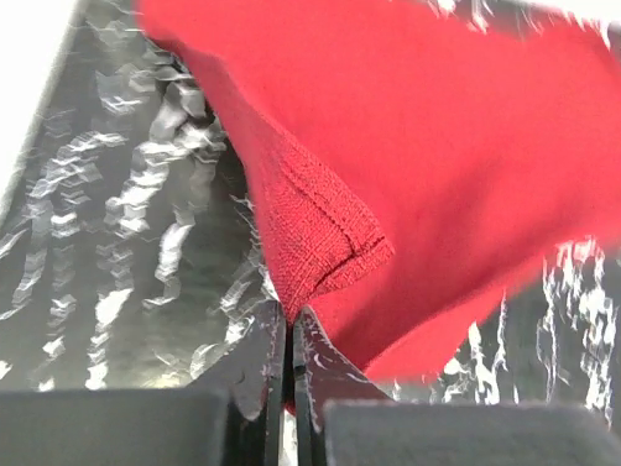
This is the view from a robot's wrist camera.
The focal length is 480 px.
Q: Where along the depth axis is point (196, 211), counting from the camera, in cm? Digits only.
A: 41
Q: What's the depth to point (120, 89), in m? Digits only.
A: 0.44
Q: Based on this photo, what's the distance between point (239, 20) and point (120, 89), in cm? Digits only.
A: 12
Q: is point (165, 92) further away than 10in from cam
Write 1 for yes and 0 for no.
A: 1
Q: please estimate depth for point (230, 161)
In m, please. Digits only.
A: 0.43
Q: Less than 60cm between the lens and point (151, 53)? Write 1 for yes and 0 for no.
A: 1
